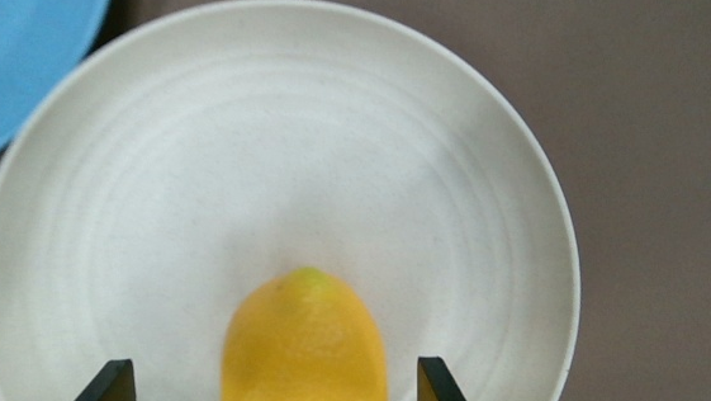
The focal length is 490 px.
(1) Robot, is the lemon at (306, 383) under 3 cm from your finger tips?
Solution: yes
